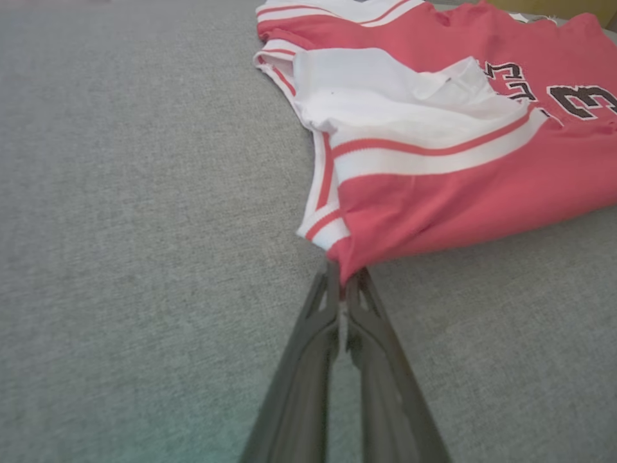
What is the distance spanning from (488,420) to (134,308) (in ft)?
0.43

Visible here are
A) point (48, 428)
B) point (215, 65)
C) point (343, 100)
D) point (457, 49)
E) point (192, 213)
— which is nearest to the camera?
point (48, 428)

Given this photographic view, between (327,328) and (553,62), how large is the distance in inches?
12.77

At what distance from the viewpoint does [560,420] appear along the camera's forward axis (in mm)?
103

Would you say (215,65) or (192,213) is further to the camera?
(215,65)

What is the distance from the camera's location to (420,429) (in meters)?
0.05

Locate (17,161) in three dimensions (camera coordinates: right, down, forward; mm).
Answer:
(-128, -31, 148)

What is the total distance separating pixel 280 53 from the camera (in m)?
0.20

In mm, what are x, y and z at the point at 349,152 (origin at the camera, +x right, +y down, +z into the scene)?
(14, -27, 105)

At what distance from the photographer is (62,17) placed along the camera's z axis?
25.3 cm

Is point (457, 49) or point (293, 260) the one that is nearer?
point (293, 260)

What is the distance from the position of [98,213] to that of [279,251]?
0.07m

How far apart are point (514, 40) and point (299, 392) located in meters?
0.34

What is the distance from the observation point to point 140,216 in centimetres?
13.3

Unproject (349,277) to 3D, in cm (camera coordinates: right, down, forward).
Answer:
(1.2, 1.4, 9.2)

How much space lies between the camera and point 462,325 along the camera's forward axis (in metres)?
0.12

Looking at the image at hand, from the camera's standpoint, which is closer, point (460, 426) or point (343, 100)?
point (460, 426)

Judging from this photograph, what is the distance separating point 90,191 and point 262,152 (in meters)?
0.07

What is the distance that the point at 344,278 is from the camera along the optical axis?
0.299 ft

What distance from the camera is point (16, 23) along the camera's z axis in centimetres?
24.0

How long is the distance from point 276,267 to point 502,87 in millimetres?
212

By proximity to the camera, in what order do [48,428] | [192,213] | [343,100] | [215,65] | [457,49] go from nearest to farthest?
[48,428] < [192,213] < [343,100] < [215,65] < [457,49]

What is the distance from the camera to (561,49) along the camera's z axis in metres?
0.27
